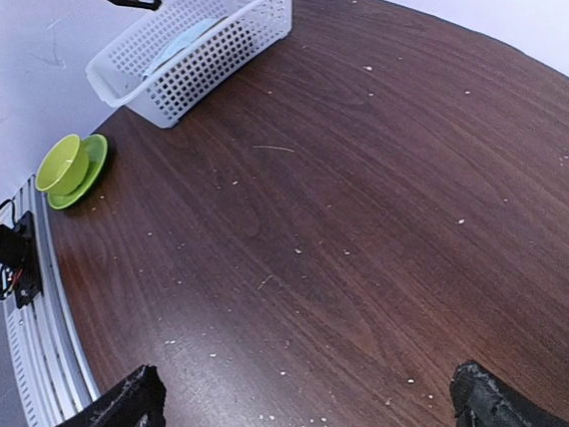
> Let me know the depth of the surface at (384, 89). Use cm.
39.7 cm from the camera.
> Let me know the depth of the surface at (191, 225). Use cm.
38.7 cm from the camera.
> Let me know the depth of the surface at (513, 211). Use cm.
27.4 cm from the camera.
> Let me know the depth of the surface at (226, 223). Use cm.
37.3 cm from the camera.
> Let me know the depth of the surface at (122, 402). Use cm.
7.2 cm from the camera.
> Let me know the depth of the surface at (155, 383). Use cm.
9.1 cm from the camera.
